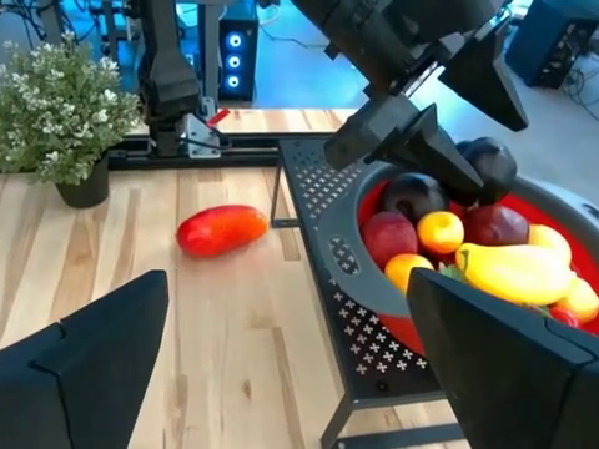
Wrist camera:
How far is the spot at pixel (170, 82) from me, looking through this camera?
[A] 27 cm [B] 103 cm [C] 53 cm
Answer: C
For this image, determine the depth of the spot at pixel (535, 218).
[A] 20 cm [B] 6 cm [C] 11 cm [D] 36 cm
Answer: D
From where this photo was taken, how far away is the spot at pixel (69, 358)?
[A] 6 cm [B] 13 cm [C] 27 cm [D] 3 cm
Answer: A
